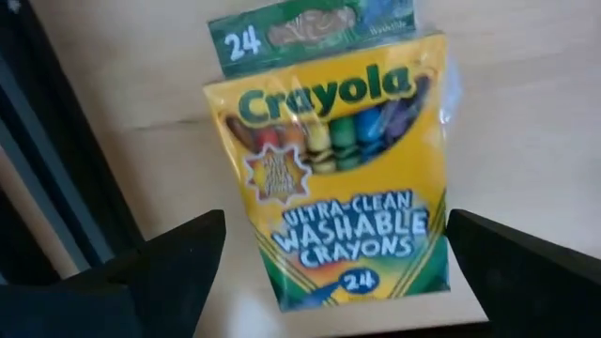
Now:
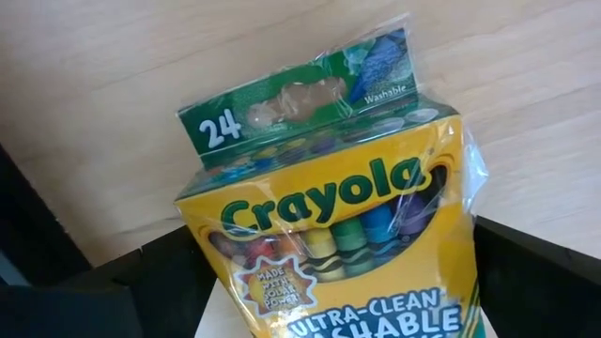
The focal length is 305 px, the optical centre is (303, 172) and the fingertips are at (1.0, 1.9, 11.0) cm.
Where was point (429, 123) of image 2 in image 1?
[420, 38]
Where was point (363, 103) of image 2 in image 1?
[369, 34]
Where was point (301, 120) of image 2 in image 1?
[314, 43]
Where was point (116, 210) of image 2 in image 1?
[135, 107]
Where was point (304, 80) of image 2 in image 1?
[320, 7]
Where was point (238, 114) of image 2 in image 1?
[260, 31]
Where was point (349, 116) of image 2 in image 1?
[355, 43]
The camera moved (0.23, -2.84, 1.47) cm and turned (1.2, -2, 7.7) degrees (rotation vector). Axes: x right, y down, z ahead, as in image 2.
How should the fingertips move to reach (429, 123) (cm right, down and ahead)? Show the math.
Same point in image 1: (420, 38)
Lens distortion: small
With the camera's turn undone = (420, 38) rotated by (-1.2, 2, -7.7) degrees = (412, 29)
Parallax in y = 29 - 123 = -94 px
Pixels from centre = 29 - 172 = -143 px
Depth = (focal length * move down - pixels from centre * move ahead) / parallax = (305 * (-2.84) - (-143) * 1.47) / (-94) = (-866.2 - (-210.21)) / (-94) = -655.99 / (-94) = 7.0 cm
Right of the camera = (x - centre x) * depth / focal length = (429 - 303) * 7.0 / 305 = 2.9 cm
Down from the camera = (y - centre y) * depth / focal length = (123 - 172) * 7.0 / 305 = -1.1 cm
From the fingertips = (right, down, depth) - fingertips = (2.9, -1.1, 7.0) - (1.0, 1.9, 11.0) = (1.9, -3.0, -4.0) cm
Between the fingers? no
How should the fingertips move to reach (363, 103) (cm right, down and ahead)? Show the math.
Same point in image 1: (369, 34)
Lens distortion: small
With the camera's turn undone = (369, 34) rotated by (-1.2, 2, -7.7) degrees = (361, 32)
Parallax in y = 32 - 103 = -71 px
Pixels from centre = 32 - 172 = -140 px
Depth = (focal length * move down - pixels from centre * move ahead) / parallax = (305 * (-2.84) - (-140) * 1.47) / (-71) = (-866.2 - (-205.8)) / (-71) = -660.4 / (-71) = 9.3 cm
Right of the camera = (x - centre x) * depth / focal length = (363 - 303) * 9.3 / 305 = 1.8 cm
Down from the camera = (y - centre y) * depth / focal length = (103 - 172) * 9.3 / 305 = -2.1 cm
From the fingertips = (right, down, depth) - fingertips = (1.8, -2.1, 9.3) - (1.0, 1.9, 11.0) = (0.8, -4.0, -1.7) cm
Between the fingers? no
